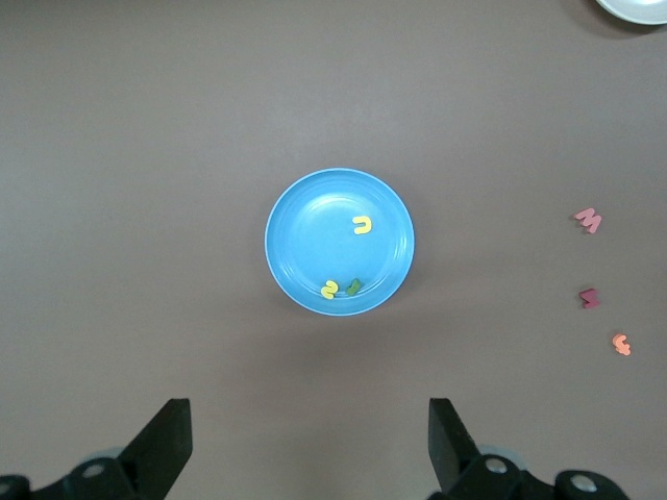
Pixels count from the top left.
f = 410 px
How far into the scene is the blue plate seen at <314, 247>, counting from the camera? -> It's 55.5 cm away.
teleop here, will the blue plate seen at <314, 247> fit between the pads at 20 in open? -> Yes.
